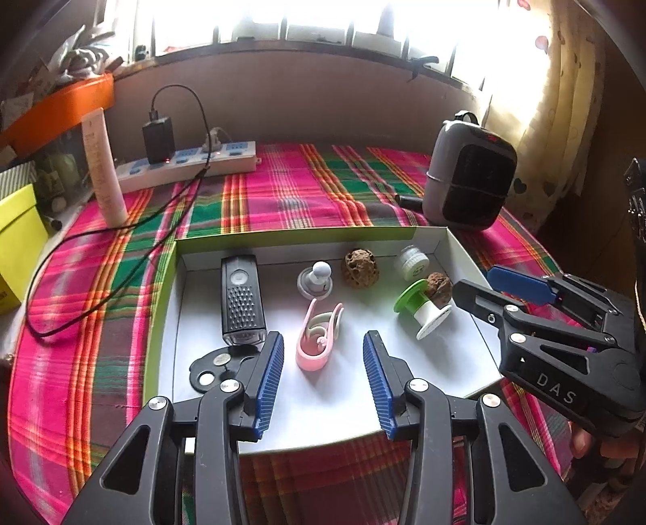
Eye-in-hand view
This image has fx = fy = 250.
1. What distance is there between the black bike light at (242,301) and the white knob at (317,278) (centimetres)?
~5.2 cm
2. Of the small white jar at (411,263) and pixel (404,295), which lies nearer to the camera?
pixel (404,295)
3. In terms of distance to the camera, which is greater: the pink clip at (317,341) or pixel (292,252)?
pixel (292,252)
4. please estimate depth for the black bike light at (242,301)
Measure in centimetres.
~15.0 cm
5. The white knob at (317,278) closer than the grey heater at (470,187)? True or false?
true
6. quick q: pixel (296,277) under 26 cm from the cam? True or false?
true
